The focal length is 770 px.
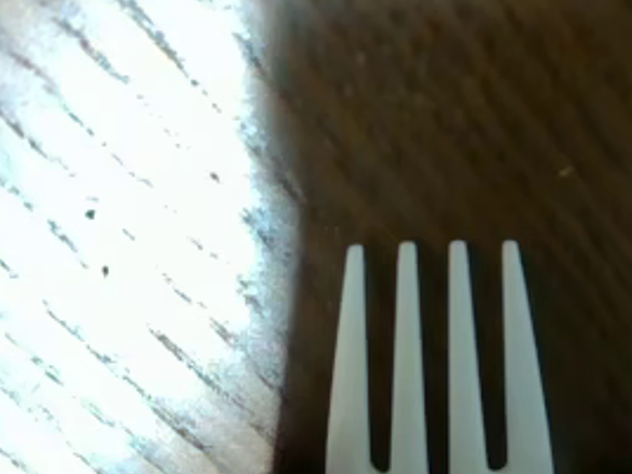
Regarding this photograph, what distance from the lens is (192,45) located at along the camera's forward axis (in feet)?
0.237

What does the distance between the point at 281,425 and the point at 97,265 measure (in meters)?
0.028

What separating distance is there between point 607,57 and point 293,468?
6.0 centimetres

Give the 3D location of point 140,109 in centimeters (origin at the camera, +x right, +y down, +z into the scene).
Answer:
(-1.6, -1.2, 7.6)

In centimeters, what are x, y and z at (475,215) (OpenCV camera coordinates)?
(1.6, -0.2, 7.6)

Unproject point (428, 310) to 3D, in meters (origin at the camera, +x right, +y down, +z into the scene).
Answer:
(0.012, 0.008, 0.081)

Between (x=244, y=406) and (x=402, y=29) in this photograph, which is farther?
(x=244, y=406)

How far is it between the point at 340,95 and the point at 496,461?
43mm

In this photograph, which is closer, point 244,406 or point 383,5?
point 383,5

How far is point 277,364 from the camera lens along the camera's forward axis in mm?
88

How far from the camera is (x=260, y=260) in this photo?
82mm

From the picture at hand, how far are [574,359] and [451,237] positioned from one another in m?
0.021

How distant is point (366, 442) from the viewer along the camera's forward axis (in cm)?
8.2

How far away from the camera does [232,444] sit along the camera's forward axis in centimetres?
9.5

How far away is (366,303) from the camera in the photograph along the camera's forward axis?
8.2 cm

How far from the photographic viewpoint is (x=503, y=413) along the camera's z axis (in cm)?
8.3

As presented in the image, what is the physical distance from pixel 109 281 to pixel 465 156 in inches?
1.58

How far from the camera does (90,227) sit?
8.3cm

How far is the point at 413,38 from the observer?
0.224 feet

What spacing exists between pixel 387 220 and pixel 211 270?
0.020m
